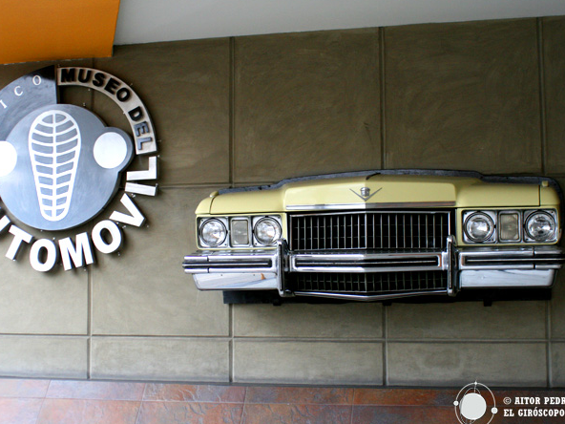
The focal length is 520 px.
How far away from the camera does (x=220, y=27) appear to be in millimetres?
3857

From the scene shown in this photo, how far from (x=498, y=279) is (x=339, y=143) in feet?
4.93

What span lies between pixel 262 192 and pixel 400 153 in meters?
1.12

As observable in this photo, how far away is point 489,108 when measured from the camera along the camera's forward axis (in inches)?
144

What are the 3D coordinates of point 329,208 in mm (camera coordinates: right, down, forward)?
(264, -19, 2919)

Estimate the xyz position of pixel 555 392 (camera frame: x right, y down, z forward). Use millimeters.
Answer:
(1748, 1156, 3338)

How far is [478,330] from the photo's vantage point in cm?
355

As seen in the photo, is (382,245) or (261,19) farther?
(261,19)

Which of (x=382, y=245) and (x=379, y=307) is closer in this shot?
(x=382, y=245)

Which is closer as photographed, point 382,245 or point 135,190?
point 382,245

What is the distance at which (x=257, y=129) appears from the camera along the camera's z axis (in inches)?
153

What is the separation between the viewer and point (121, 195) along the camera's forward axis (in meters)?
4.01

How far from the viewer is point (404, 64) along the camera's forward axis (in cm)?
375

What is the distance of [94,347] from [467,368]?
8.89ft

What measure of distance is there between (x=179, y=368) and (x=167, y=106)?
1965 mm

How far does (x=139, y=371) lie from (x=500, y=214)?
9.03ft

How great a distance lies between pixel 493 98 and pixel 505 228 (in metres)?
1.17

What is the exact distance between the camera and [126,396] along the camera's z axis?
3710 mm

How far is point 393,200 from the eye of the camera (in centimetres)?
287

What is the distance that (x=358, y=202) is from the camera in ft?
9.39

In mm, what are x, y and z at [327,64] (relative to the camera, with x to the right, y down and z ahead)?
(335, -1089, 3844)
